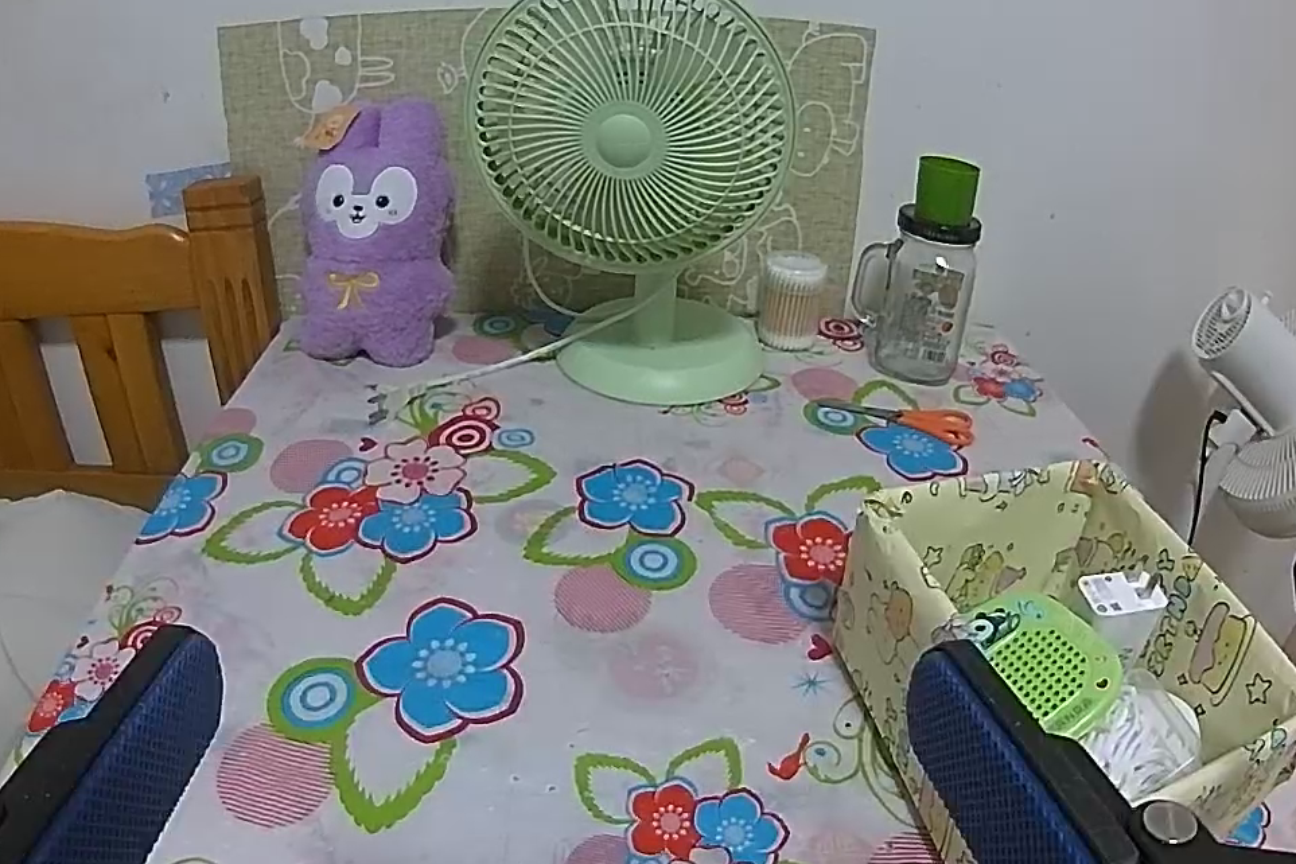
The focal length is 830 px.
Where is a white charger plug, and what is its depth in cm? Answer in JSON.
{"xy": [1119, 594], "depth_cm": 30.6}
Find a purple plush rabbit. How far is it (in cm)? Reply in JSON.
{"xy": [374, 237], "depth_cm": 64.6}
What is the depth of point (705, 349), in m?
0.662
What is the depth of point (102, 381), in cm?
78.2
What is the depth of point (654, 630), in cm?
41.9
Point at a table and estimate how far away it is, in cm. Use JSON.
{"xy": [497, 816], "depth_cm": 31.9}
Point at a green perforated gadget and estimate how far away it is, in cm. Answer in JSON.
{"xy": [1042, 654], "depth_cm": 29.7}
